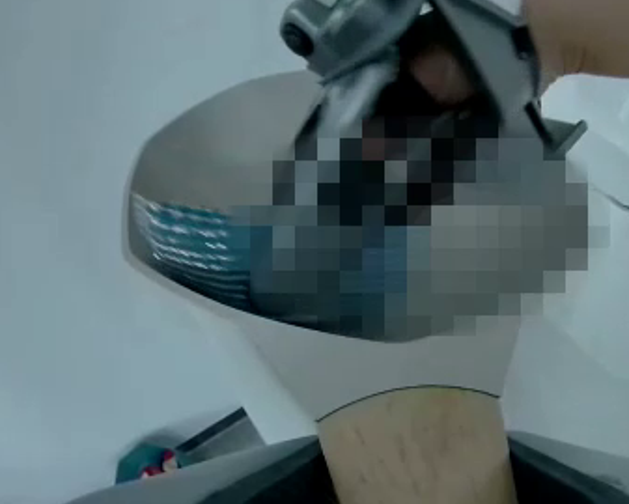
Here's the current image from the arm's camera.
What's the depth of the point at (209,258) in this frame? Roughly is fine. The camera is 12 cm from the point at (209,258).
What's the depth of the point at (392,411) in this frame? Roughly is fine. The camera is 8 cm from the point at (392,411).
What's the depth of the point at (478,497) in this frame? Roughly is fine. The camera is 5 cm from the point at (478,497).
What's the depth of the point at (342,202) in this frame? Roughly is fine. The camera is 10 cm from the point at (342,202).
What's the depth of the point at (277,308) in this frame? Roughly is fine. The camera is 12 cm from the point at (277,308).
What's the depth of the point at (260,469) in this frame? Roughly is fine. The camera is 7 cm from the point at (260,469).
